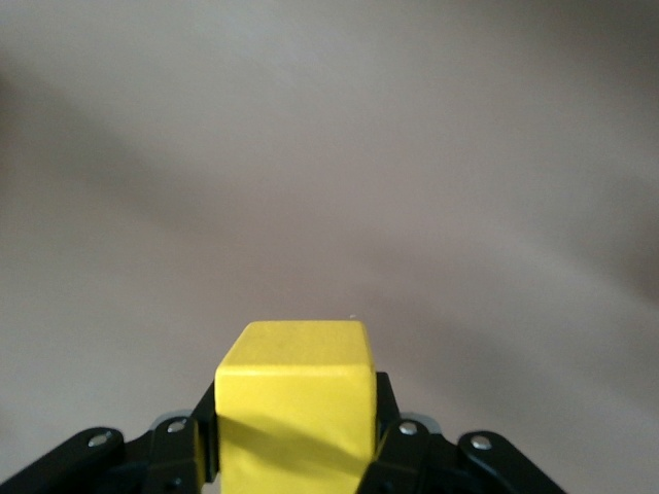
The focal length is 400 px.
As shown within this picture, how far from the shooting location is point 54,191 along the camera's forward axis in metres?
0.455

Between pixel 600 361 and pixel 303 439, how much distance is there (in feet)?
1.385

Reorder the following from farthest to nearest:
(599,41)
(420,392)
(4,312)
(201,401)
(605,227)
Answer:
(4,312), (420,392), (605,227), (599,41), (201,401)

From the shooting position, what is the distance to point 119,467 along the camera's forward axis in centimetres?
10.5

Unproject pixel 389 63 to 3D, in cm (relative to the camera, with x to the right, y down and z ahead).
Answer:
(5.5, -17.7, 37.9)

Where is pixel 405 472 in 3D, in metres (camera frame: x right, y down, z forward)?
(0.017, 0.051, 0.090)

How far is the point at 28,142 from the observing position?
0.445 meters

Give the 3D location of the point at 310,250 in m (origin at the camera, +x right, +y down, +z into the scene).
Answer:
(-0.023, 0.002, 0.432)

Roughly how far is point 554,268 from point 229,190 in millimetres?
348

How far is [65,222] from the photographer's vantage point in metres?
0.463

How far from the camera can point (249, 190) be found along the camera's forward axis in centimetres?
42.5

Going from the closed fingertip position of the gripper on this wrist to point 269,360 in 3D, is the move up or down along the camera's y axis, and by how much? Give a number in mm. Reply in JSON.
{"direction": "up", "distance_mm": 24}

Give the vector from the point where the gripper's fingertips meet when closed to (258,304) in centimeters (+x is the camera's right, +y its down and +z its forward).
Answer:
(-7.3, 0.4, 29.1)

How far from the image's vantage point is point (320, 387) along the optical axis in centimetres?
12.2

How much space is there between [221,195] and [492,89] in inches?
11.47

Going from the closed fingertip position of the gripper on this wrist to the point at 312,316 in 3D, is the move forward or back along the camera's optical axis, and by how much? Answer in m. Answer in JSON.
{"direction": "forward", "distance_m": 0.286}

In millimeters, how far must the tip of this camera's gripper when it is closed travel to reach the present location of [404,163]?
288

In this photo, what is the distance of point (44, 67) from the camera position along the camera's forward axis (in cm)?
42.2

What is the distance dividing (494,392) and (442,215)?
0.692 feet

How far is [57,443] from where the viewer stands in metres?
0.546

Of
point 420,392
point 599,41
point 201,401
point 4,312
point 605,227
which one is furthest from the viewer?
point 4,312

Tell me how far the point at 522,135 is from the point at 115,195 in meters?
0.434

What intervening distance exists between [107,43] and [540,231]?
481 millimetres

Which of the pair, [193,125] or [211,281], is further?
[211,281]

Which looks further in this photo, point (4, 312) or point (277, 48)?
point (4, 312)

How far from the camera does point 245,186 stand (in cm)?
42.5

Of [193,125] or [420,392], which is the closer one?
[193,125]
